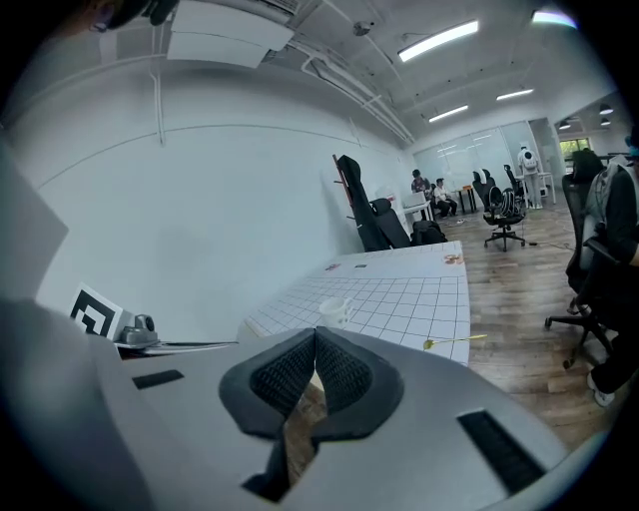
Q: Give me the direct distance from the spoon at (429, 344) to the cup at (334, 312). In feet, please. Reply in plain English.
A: My estimate is 1.0 ft.
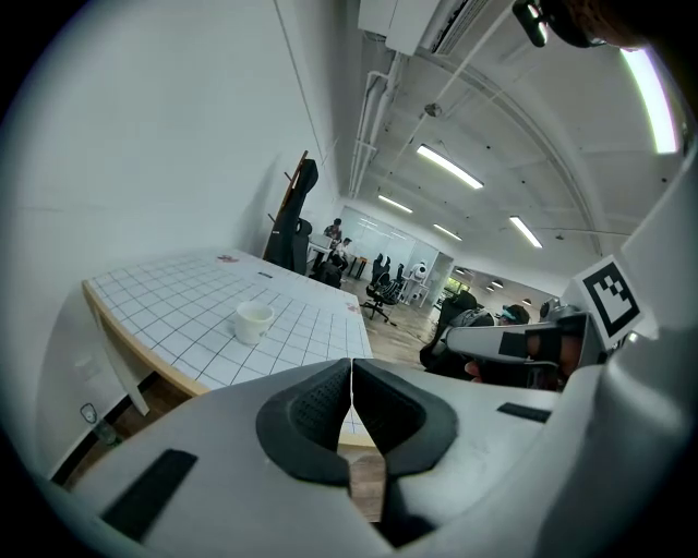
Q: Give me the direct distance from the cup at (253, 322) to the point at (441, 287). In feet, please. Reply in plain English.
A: My estimate is 19.4 ft.
